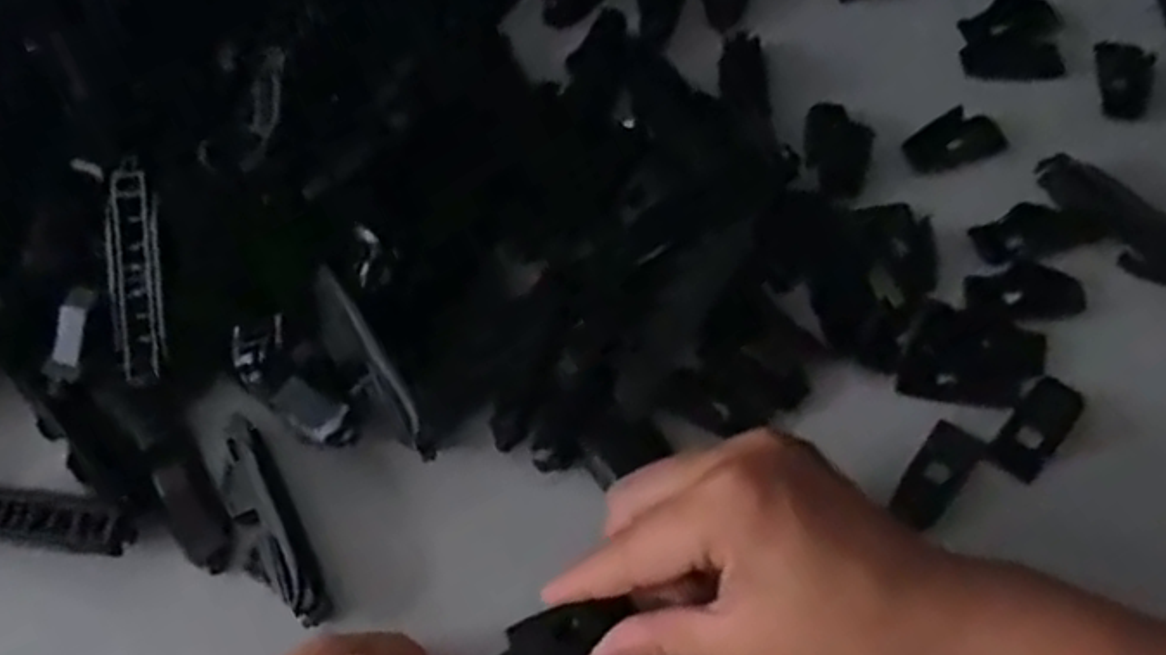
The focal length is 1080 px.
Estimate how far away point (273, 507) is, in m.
0.36
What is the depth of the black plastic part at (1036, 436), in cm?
38.0
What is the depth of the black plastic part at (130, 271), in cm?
38.0
